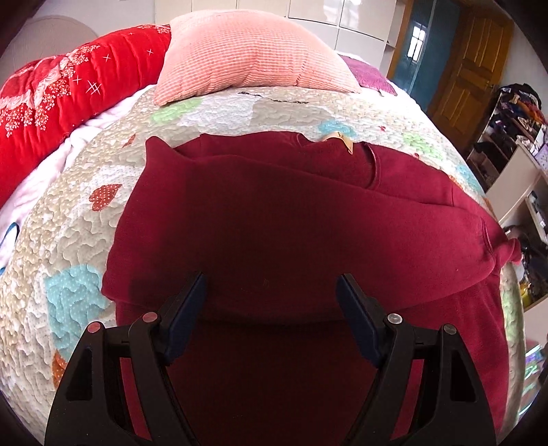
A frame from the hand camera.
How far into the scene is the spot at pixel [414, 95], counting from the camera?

The spot at pixel [414, 95] sits about 201.6 centimetres away.

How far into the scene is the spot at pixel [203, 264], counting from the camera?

The spot at pixel [203, 264] sits about 12.3 centimetres away.

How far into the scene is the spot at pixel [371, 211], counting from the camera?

The spot at pixel [371, 211] sits about 16.0 centimetres away.

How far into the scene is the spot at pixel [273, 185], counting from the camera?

The spot at pixel [273, 185] sits about 16.0 centimetres away.

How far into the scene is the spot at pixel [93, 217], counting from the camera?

The spot at pixel [93, 217] sits about 16.0 centimetres away.

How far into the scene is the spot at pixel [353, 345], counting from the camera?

The spot at pixel [353, 345] sits about 10.8 centimetres away.

